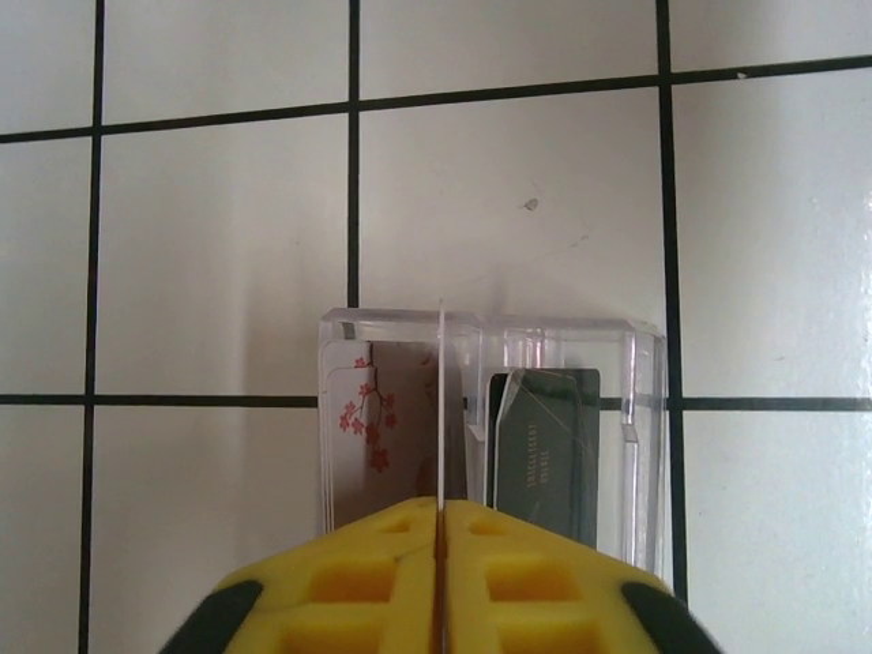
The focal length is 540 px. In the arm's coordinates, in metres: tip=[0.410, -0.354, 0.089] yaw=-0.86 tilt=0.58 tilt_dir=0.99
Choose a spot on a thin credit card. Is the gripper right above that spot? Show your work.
Thin credit card: pixel (542, 418)
Spot straight below the gripper: (482, 461)
Offset right in the image ~ 0.018 m
Offset up in the image ~ 0.016 m
Image right, in the arm's axes = (cos(yaw), sin(yaw)) = (cos(-0.86), sin(-0.86)) = (0.652, -0.758)
Image up, in the arm's axes = (-sin(yaw), cos(yaw)) = (0.758, 0.652)
Move = offset right * image right + offset up * image up = 0.018 * (0.652, -0.758) + 0.016 * (0.758, 0.652) = (0.024, -0.003) m
New position = tip + move = (0.410, -0.354) + (0.024, -0.003) = (0.434, -0.357) m
Length of the move = sqrt(0.024**2 + (-0.003)**2) = 0.024 m
Lined up (within 0.02 m)? 0.024 >= 0.02, so no
